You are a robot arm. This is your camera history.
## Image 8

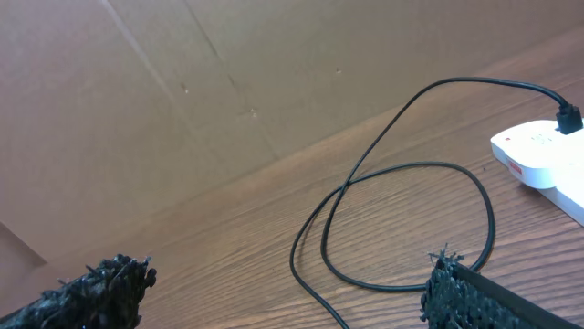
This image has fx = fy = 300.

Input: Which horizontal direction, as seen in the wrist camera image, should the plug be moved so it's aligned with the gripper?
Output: left
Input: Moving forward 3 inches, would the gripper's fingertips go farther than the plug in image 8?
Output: no
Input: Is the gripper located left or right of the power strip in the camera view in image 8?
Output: left
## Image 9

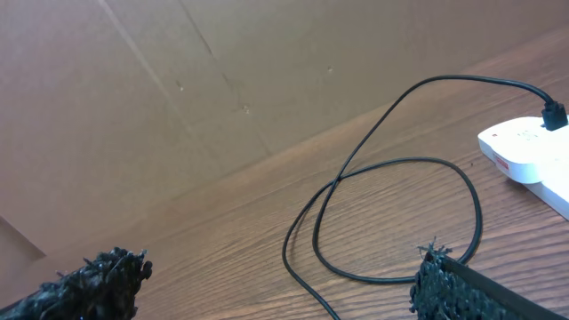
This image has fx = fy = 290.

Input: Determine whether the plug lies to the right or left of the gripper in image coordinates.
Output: right
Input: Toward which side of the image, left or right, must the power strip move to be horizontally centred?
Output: left
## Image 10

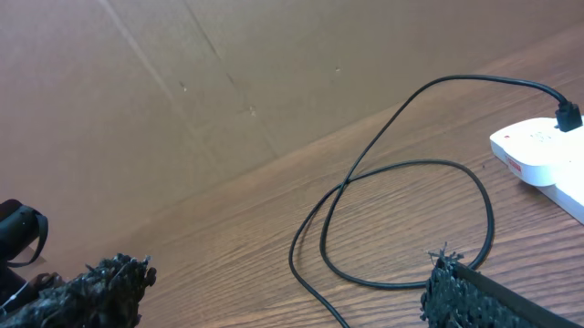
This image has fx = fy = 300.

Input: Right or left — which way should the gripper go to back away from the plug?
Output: left
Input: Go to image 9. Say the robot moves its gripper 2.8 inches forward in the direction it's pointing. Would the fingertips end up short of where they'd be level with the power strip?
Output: yes
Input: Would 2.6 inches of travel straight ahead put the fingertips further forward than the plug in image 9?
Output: no
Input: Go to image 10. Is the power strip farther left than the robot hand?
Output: no
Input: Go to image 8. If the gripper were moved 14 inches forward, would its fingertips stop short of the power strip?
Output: no
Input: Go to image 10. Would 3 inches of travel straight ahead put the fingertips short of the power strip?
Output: yes
